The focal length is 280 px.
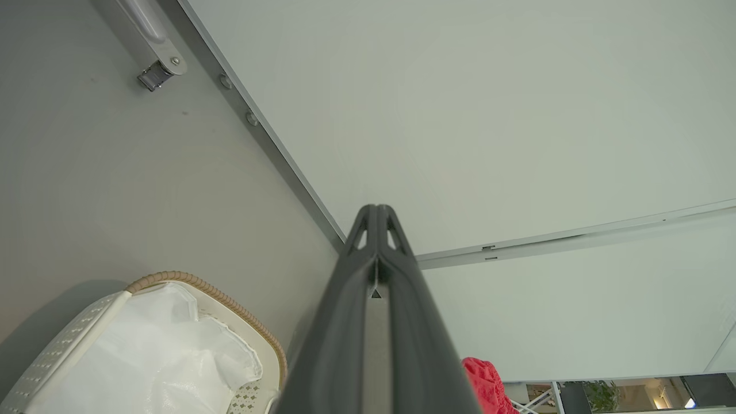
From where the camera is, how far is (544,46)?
498 millimetres

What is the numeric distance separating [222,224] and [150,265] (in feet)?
0.571

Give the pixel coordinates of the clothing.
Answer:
(485, 385)

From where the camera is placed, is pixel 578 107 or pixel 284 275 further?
pixel 284 275

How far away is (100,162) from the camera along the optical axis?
42.5 cm

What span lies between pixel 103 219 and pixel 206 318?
0.227 meters

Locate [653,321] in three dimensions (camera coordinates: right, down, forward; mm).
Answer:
(962, 351, 887)

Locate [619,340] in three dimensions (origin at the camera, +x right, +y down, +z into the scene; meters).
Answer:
(0.917, 0.449, 0.972)

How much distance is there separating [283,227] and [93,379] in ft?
1.699

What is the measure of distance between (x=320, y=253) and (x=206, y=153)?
436mm

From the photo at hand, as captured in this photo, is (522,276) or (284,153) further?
(522,276)

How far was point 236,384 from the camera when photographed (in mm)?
470

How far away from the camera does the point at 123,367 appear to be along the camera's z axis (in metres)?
0.332

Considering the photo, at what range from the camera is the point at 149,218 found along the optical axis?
0.473 m

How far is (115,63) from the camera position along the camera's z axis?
18.81 inches

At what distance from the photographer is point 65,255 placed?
35.8 centimetres

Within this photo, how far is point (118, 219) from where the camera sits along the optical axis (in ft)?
1.411
